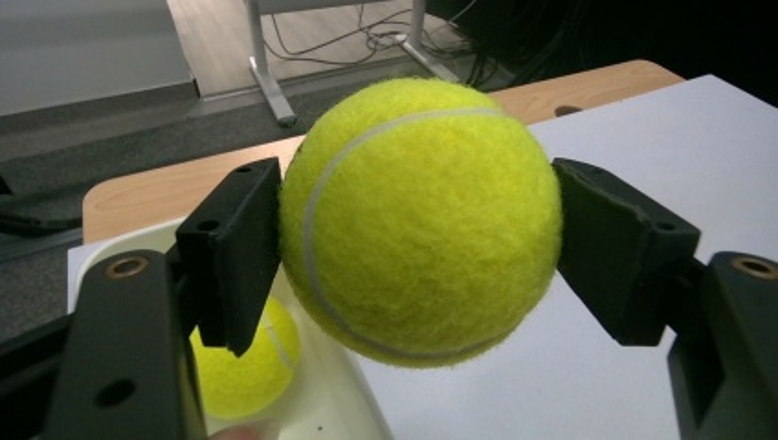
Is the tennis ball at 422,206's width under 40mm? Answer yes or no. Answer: no
